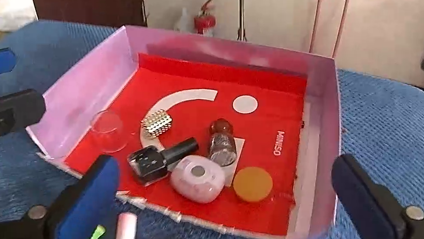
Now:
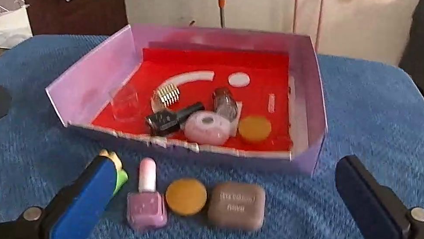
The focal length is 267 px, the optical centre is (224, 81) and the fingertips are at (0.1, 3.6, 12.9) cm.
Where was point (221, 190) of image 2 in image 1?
out of view
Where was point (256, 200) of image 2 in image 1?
out of view
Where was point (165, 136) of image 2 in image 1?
[148, 188]
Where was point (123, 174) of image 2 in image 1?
[99, 230]
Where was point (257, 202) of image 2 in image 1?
out of view
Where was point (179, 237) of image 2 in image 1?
out of view
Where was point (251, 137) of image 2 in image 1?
[246, 196]
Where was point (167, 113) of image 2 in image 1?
[154, 153]
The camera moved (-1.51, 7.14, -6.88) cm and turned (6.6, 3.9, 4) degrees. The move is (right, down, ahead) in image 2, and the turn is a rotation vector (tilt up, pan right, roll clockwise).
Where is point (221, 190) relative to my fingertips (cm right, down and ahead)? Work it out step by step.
Match in image 1: out of view, so can't triangulate
Depth ≈ 22.6 cm
Right of the camera ≈ -0.3 cm
Down from the camera ≈ 9.8 cm
Offset = (right, down, depth) − fingertips = (-0.3, 9.8, 22.6) − (0.1, 3.6, 12.9) = (-0.4, 6.2, 9.7) cm
Between the fingers? no
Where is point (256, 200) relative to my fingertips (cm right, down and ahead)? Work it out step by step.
Match in image 1: out of view, so can't triangulate
Depth ≈ 21.6 cm
Right of the camera ≈ 2.7 cm
Down from the camera ≈ 10.4 cm
Offset = (right, down, depth) − fingertips = (2.7, 10.4, 21.6) − (0.1, 3.6, 12.9) = (2.6, 6.8, 8.7) cm
Between the fingers? no
